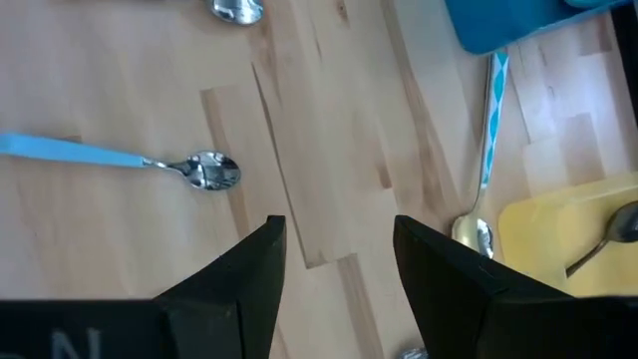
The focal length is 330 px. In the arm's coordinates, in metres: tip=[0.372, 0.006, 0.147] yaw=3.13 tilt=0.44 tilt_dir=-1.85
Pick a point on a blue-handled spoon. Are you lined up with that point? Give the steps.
Blue-handled spoon: pixel (119, 158)
Spot straight below the gripper: (307, 212)
Error right in the picture ≈ -0.134 m
Error up in the picture ≈ 0.038 m
Picture right, in the arm's axes = (cos(yaw), sin(yaw)) = (cos(3.13), sin(3.13)) = (-1.000, 0.012)
Picture up, in the arm's axes = (-sin(yaw), cos(yaw)) = (-0.012, -1.000)
Move = error right × picture right + error up × picture up = -0.134 × (-1.000, 0.012) + 0.038 × (-0.012, -1.000) = (0.134, -0.040) m
Target = tip + move = (0.372, 0.006) + (0.134, -0.040) = (0.506, -0.034) m
Length of the move = √(0.134² + (-0.040)²) = 0.140 m
Lined up (within 0.02 m)? 0.140 ≥ 0.02, so no
